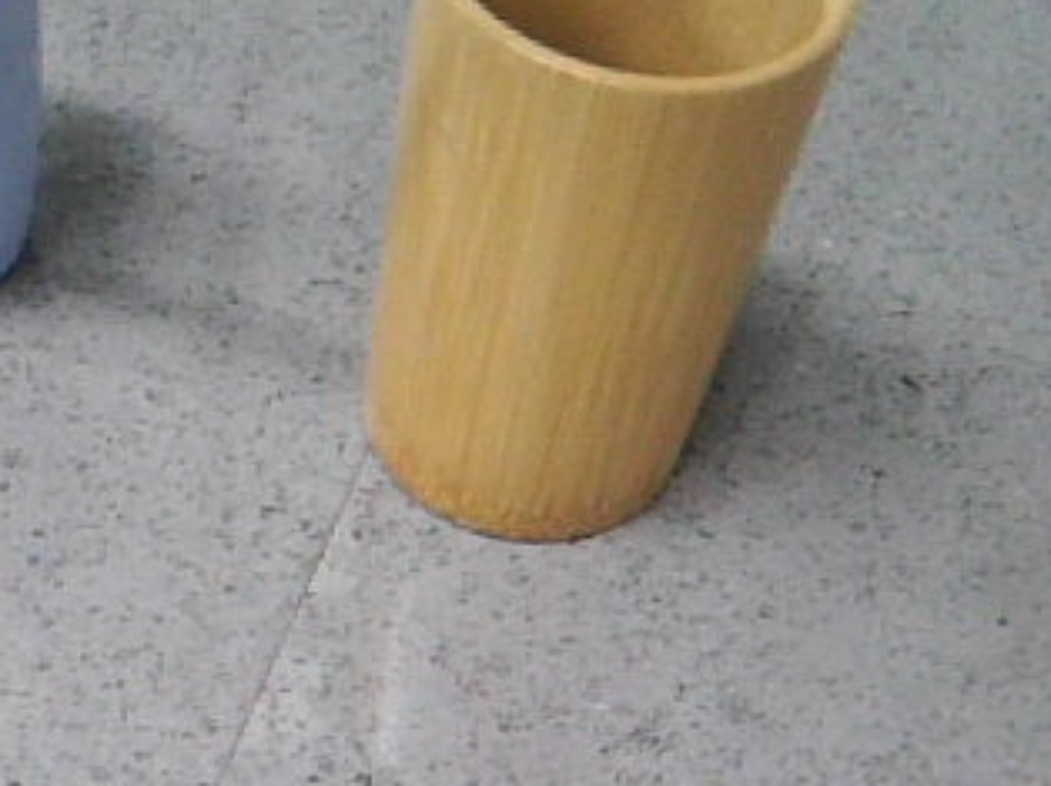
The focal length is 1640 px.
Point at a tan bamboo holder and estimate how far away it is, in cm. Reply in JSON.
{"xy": [627, 41], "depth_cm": 36.0}
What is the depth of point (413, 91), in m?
0.324
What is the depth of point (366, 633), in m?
0.377
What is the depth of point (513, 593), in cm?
38.6
